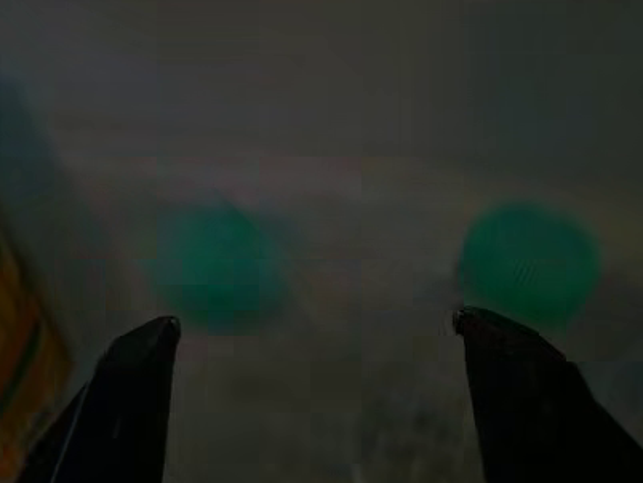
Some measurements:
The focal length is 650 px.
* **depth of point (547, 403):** 3.3in.
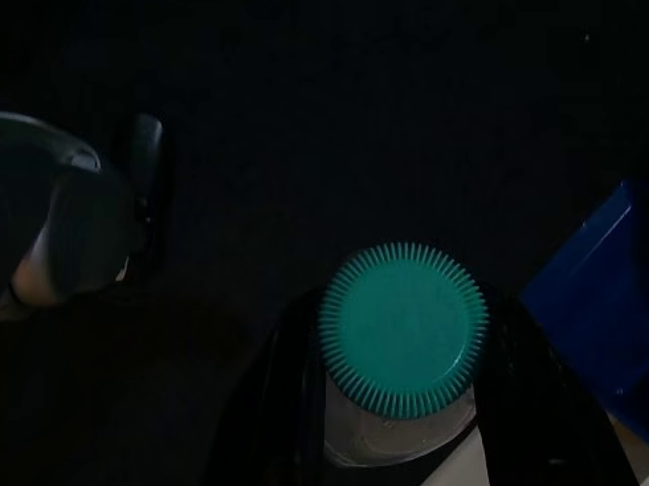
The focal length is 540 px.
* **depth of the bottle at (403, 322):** 3.3in.
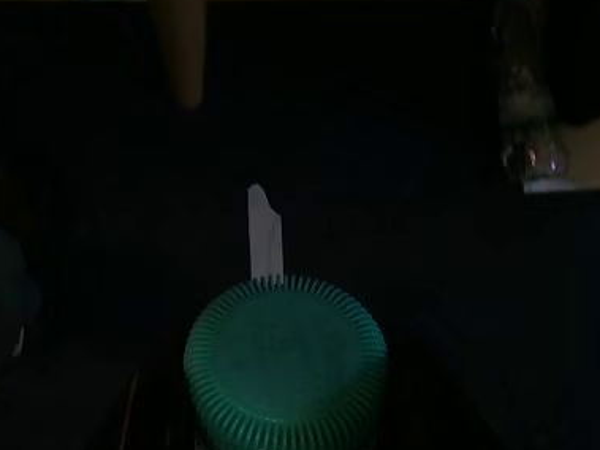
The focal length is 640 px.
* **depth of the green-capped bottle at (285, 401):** 3.0in.
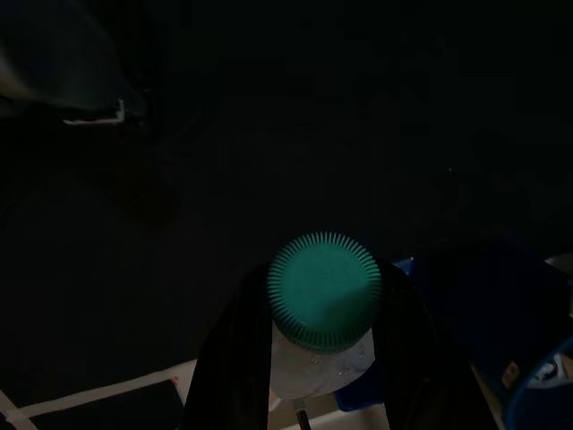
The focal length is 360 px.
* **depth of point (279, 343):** 3.6in.
